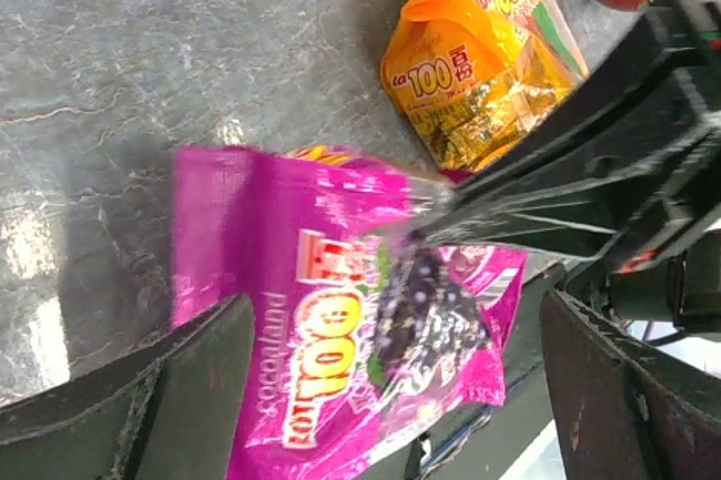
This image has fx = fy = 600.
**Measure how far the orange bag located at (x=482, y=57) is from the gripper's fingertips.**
20.5cm

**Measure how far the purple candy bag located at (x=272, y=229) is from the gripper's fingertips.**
6.2cm

